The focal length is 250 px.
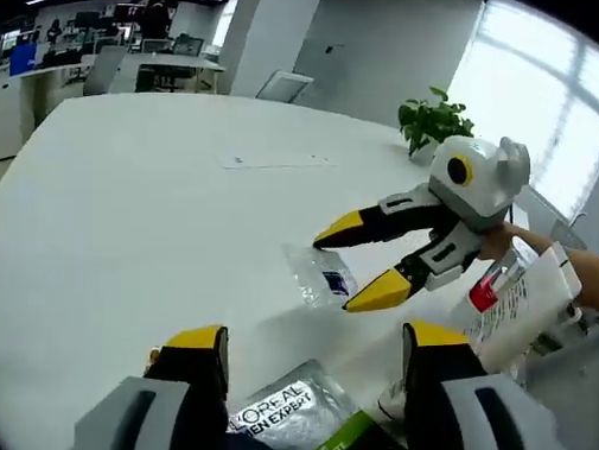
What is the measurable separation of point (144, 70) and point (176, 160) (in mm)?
3156

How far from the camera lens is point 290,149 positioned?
582 millimetres

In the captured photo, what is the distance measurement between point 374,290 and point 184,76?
3.31m

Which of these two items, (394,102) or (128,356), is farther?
(394,102)

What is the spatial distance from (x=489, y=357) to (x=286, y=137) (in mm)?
654

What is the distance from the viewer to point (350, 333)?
0.23 m

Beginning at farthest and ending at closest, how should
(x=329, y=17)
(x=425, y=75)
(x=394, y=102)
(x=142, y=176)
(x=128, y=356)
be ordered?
(x=329, y=17) > (x=394, y=102) > (x=425, y=75) > (x=142, y=176) > (x=128, y=356)

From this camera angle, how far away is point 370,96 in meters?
2.53

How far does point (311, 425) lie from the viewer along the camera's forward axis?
0.476 ft

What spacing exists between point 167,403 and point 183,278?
187 mm

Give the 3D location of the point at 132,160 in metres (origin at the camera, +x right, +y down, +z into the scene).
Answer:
(-0.285, -0.103, 0.346)

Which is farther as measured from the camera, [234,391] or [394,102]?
[394,102]

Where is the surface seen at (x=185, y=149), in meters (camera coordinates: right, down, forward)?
(-0.220, -0.142, 0.430)

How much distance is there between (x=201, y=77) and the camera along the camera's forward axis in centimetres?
270.5

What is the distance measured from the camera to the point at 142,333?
164 mm

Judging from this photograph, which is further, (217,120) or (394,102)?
(394,102)

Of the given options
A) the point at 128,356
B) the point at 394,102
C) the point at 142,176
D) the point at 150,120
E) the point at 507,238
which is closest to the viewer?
the point at 128,356

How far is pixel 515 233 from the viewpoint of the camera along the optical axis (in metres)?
0.19

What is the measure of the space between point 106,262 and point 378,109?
2.87 m

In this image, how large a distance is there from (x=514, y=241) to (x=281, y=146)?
528 mm

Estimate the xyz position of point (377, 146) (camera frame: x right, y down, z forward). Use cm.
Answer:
(30.4, -30.5, 91.3)

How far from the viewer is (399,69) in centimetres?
219.7

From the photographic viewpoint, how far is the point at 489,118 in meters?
1.70
